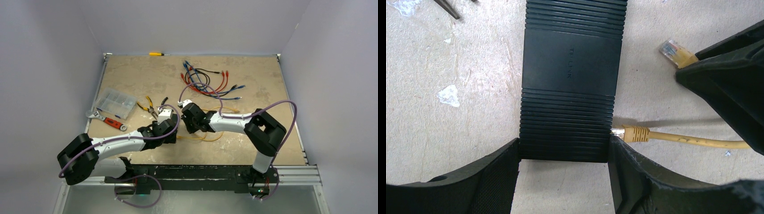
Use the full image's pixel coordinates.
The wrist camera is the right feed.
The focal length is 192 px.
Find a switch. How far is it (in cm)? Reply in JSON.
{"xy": [571, 67], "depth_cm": 12.7}
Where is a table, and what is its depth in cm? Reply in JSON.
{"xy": [453, 134], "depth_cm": 15.5}
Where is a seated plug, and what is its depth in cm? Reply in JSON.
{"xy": [633, 134], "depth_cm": 15.2}
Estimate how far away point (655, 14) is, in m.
0.154
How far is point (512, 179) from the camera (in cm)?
11.4
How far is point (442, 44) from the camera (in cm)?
14.2
